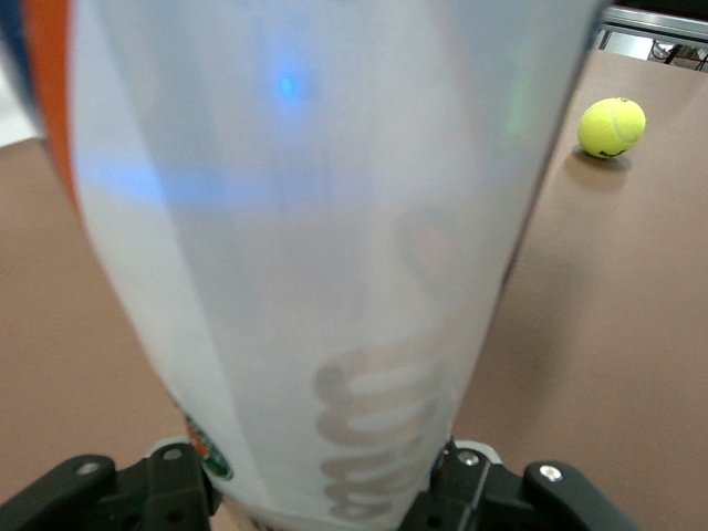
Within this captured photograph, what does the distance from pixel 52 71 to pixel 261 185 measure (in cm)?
2.5

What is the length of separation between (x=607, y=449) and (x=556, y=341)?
7.6 cm

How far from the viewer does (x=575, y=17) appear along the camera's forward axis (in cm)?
6.5

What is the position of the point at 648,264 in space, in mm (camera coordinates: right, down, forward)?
(248, -5, 362)

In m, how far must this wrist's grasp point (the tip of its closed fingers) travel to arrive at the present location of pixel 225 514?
0.080

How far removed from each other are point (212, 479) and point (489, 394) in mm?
202

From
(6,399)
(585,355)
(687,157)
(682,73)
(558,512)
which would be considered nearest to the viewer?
(558,512)

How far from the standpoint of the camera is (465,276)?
0.065 metres

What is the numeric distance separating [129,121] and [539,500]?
0.372 feet

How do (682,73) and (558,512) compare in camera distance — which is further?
(682,73)

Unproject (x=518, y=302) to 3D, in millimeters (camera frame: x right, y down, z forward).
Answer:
(119, 24, 316)

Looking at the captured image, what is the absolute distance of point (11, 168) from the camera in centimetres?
40.1

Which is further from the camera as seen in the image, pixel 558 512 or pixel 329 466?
pixel 558 512

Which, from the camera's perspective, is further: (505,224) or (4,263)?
(4,263)

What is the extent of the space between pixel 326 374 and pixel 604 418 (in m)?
0.250

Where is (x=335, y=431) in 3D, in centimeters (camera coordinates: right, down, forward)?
(-0.3, 2.5, 6.6)

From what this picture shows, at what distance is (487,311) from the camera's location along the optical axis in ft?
0.680

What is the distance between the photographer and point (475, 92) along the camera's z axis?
2.12 inches

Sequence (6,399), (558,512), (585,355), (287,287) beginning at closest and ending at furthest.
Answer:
(287,287)
(558,512)
(6,399)
(585,355)

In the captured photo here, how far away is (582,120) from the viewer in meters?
0.498

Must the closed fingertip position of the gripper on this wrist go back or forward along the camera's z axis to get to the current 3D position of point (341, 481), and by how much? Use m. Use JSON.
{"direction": "back", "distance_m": 0.093}

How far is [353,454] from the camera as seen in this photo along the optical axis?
0.068 m

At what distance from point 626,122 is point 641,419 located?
350mm

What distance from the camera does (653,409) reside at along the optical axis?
10.04 inches

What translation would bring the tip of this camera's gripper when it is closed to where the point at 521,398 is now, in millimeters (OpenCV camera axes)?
(108, 14, 90)

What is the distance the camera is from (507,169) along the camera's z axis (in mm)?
64

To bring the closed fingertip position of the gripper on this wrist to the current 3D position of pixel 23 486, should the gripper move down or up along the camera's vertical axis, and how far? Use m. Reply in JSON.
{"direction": "down", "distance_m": 0.039}
